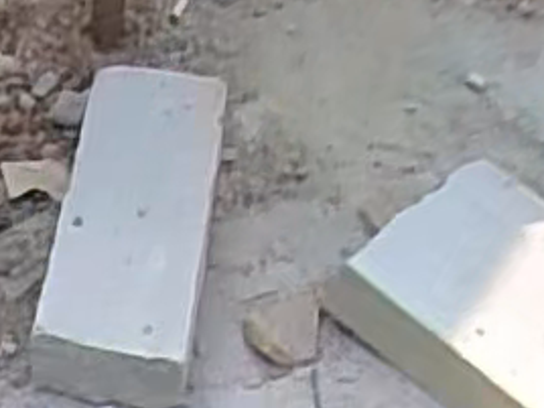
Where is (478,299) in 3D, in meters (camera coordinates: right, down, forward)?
(0.171, 0.080, 1.124)

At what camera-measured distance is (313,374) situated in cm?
114.1

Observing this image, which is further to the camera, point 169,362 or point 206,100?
point 206,100

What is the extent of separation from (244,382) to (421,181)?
275mm

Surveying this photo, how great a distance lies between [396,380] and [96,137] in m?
0.338

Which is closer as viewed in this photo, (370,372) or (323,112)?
(370,372)

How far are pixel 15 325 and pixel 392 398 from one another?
0.333m

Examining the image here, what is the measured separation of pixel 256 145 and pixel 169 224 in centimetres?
20.5

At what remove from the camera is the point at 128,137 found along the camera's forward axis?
3.813 feet

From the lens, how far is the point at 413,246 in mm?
1142

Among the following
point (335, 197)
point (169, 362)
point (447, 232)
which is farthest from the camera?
point (335, 197)

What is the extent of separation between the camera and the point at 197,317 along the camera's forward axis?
45.07 inches

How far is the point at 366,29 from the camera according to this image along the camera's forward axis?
4.649 feet

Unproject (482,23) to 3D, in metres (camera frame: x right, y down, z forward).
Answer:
(0.225, -0.194, 1.460)

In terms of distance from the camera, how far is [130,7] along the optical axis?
140.7cm

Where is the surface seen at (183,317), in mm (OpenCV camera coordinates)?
(-74, 95, 1099)

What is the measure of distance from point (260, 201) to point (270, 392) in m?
0.211

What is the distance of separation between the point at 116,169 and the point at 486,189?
0.331m

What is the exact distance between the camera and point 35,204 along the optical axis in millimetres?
1215

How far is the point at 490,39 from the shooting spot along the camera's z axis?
4.729 feet

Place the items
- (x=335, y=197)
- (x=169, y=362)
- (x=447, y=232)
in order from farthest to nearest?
(x=335, y=197), (x=447, y=232), (x=169, y=362)

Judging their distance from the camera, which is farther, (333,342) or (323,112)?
(323,112)

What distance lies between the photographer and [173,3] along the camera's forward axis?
1.425 meters
